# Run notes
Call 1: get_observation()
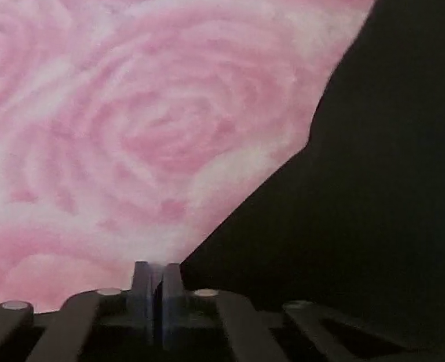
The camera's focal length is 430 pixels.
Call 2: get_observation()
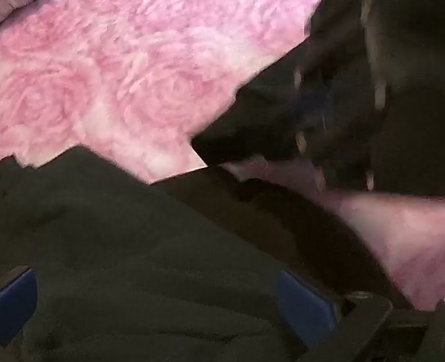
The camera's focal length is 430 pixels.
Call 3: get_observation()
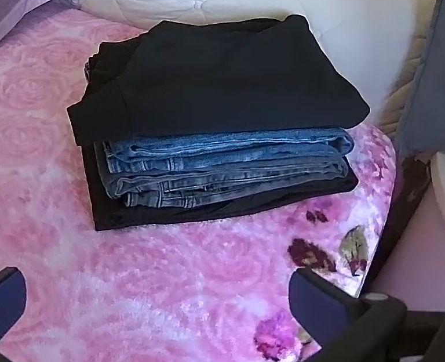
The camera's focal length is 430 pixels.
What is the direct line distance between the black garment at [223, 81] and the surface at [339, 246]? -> 251 millimeters.
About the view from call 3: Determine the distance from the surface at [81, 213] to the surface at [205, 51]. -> 263 millimeters.
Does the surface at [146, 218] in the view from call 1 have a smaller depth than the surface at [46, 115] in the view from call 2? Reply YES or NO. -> YES.
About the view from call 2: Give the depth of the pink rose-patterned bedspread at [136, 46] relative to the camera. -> 430 millimeters.
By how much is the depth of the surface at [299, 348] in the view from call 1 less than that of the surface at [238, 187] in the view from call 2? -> 207 millimeters.
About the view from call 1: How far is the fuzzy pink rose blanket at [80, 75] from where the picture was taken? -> 193 millimeters.
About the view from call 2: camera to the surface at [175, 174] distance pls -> 333 millimeters.
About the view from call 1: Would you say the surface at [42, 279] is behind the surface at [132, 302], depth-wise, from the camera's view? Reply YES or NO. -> YES.
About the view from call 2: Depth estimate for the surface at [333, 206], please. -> 283 millimeters.
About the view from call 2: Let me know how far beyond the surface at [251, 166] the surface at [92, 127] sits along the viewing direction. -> 76 millimeters.
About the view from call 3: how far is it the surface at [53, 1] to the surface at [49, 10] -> 42 millimeters.
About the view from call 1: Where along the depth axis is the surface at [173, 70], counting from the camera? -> 188 millimeters.
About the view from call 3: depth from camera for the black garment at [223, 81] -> 492 millimeters.
